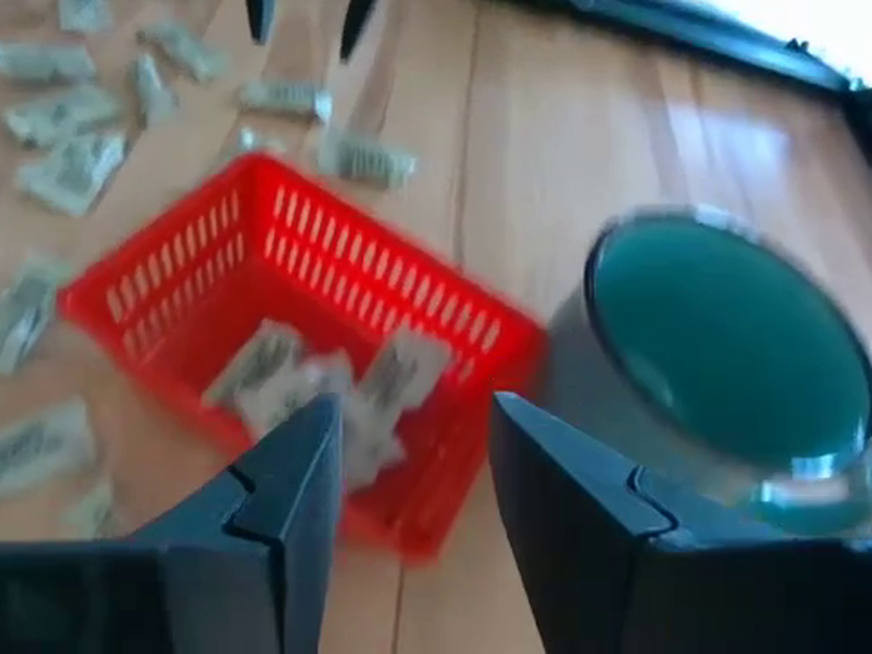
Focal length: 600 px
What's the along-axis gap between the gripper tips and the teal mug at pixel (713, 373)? Roughly 14.0 cm ahead of the tips.
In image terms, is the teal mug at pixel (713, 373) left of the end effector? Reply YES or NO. NO
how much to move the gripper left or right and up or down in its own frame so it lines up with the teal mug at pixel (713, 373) Go 13.8 cm to the right and 5.5 cm down.
